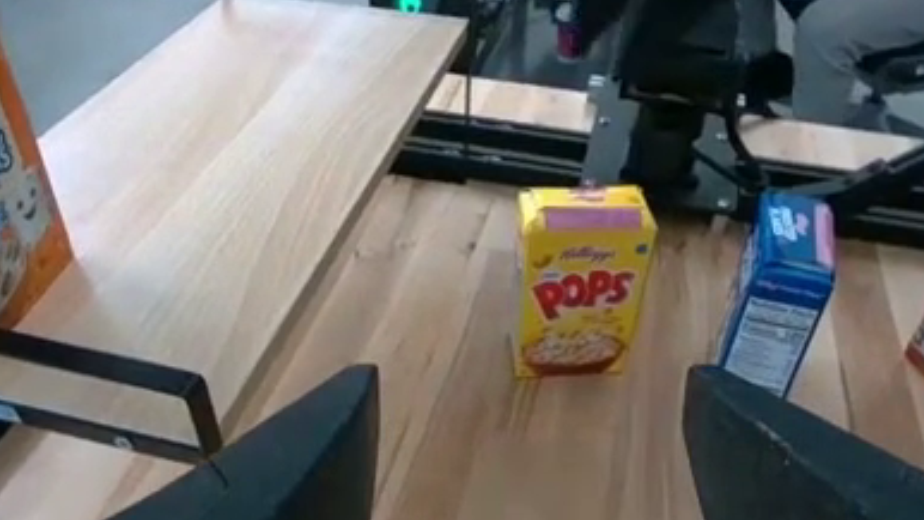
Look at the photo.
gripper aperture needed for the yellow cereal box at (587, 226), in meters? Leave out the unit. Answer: 0.072
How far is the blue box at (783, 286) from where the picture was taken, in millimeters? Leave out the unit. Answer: 411
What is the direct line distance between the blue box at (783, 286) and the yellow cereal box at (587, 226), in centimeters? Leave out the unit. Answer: 10.9
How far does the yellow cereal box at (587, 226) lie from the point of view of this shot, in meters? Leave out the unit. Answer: 0.431
